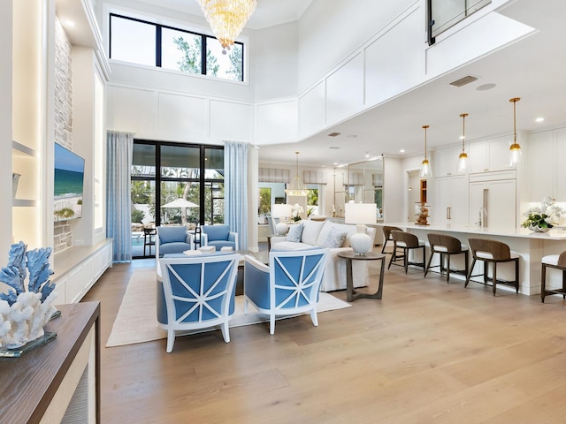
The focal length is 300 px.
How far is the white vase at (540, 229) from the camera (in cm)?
418.0
